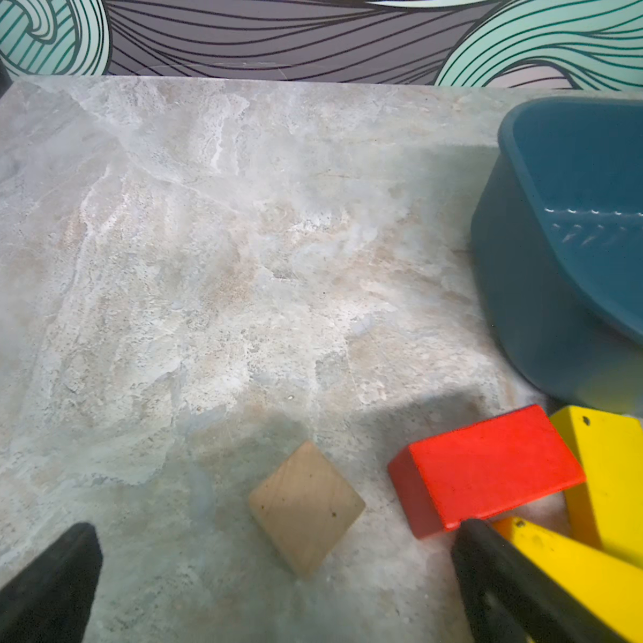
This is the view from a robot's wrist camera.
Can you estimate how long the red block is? 61mm
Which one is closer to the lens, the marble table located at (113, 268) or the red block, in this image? the red block
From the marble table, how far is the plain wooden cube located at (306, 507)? 161mm
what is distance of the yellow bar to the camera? 108mm
